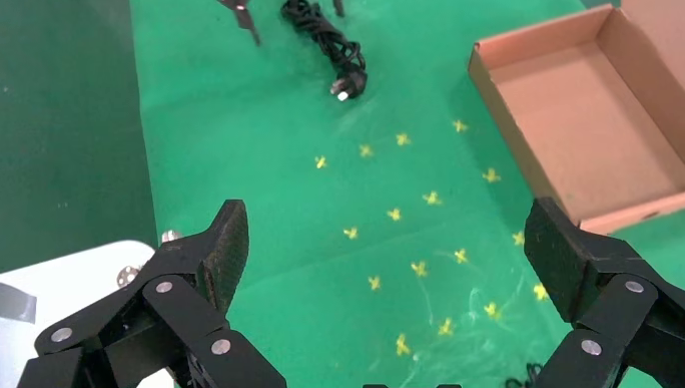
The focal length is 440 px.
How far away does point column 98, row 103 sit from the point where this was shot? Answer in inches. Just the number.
22.3
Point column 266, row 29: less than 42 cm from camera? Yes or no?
no
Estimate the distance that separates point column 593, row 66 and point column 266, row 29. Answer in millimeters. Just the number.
413
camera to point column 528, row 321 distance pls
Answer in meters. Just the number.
0.400
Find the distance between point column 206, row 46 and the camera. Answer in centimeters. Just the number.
56.1
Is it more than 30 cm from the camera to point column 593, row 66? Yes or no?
yes
